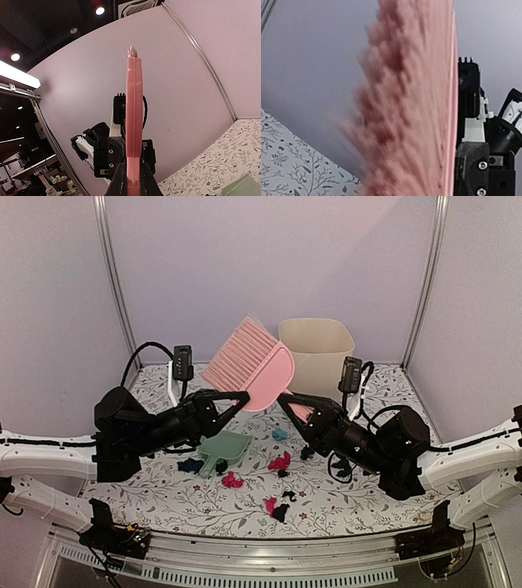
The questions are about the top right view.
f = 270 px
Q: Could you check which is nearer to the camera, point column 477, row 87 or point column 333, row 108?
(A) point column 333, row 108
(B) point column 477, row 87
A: B
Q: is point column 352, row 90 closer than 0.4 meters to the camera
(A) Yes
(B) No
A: B
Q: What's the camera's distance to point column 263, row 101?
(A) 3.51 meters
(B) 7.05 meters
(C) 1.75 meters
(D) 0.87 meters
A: D
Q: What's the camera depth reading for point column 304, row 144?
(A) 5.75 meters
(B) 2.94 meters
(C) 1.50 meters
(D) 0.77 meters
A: D
